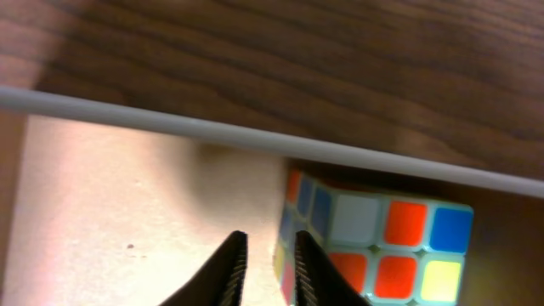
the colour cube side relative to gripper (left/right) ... right
